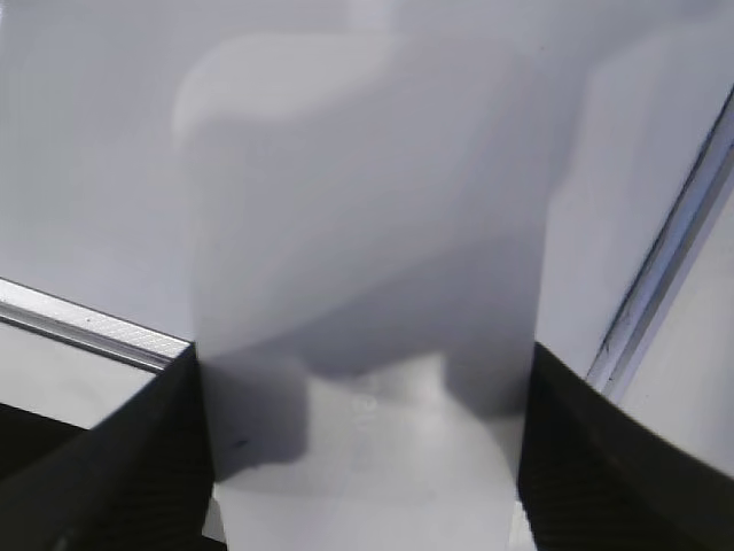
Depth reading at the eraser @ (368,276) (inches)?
around 4.0 in
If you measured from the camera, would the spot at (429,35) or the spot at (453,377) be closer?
the spot at (453,377)
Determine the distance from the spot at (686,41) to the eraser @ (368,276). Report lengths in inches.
around 7.5 in
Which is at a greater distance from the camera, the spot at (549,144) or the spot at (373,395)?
the spot at (549,144)
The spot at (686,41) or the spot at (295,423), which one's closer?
the spot at (295,423)
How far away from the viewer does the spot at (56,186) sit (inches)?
around 9.5 in
